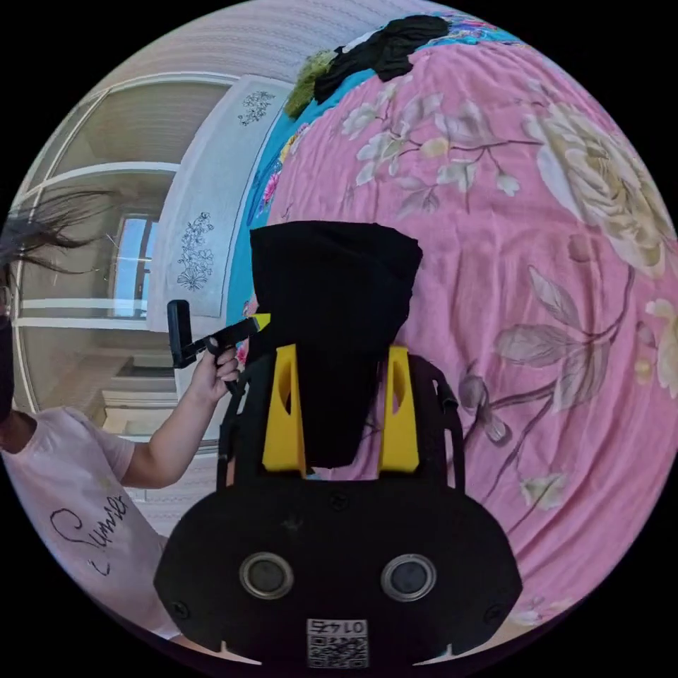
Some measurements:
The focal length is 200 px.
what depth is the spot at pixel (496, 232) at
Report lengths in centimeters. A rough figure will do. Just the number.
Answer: 13
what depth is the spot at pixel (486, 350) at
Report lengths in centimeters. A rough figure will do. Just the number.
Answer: 14
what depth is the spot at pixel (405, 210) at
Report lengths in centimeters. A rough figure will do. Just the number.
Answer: 20
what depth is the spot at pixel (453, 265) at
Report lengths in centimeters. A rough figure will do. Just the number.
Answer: 17
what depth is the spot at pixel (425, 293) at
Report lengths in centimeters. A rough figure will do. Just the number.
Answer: 19
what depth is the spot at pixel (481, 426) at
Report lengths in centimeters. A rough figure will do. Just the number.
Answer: 14
